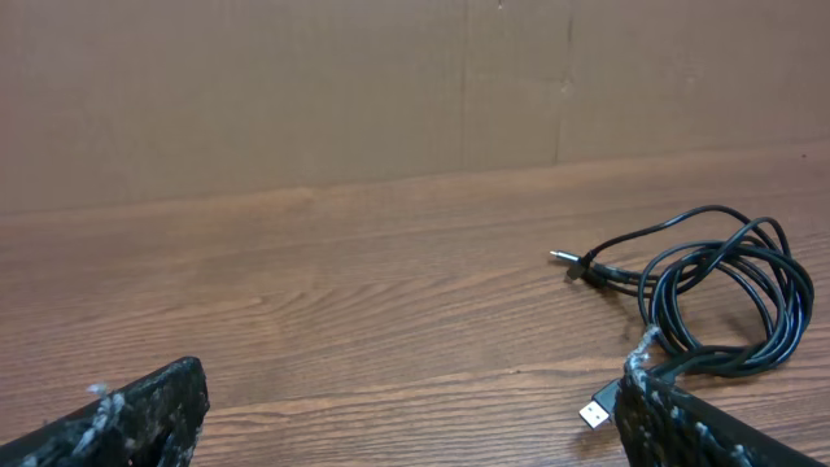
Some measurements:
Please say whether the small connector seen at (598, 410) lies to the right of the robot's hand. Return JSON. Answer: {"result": true}
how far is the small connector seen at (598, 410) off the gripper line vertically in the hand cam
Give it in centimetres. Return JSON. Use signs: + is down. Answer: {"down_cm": 13}
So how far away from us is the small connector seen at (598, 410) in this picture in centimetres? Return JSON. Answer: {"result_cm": 24}
